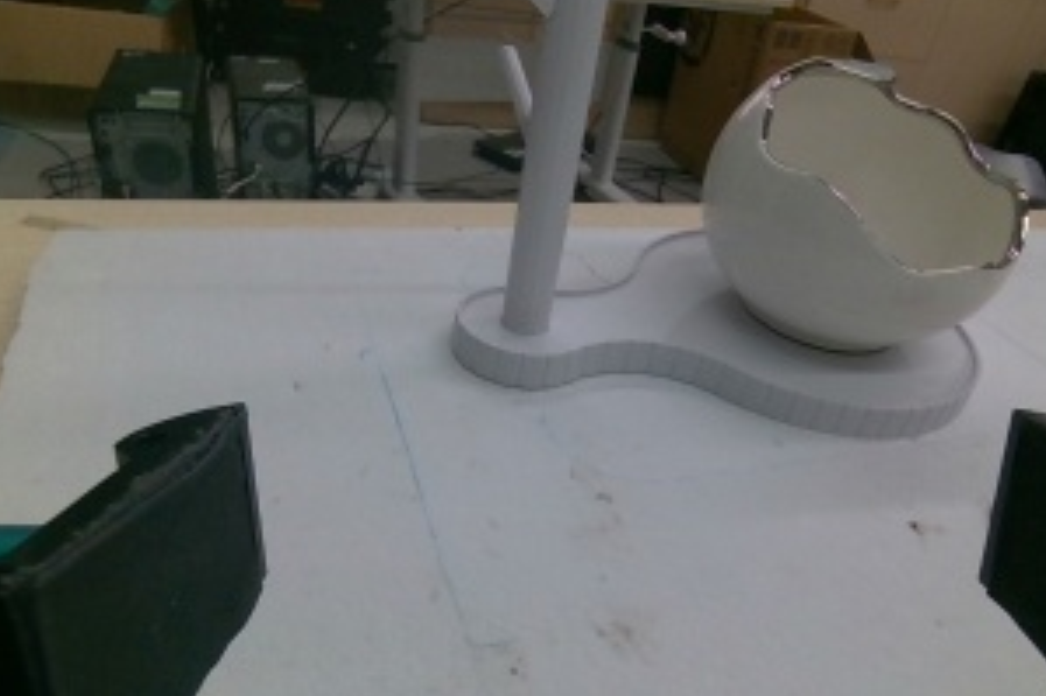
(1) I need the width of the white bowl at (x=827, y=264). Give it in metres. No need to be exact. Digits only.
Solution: 0.12
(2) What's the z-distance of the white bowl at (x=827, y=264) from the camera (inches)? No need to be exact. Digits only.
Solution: 12
